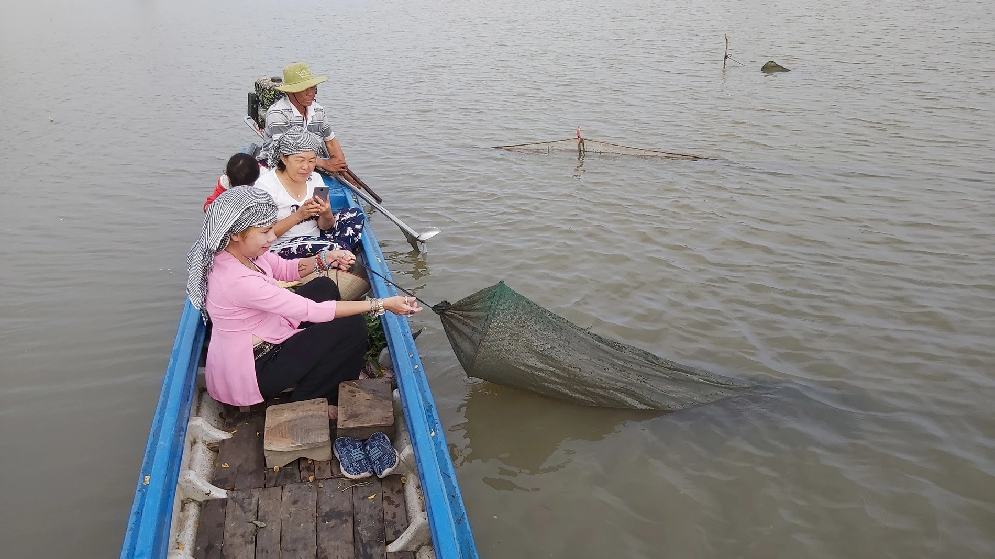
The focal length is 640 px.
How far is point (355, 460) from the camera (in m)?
3.117
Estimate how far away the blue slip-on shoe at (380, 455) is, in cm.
313.1
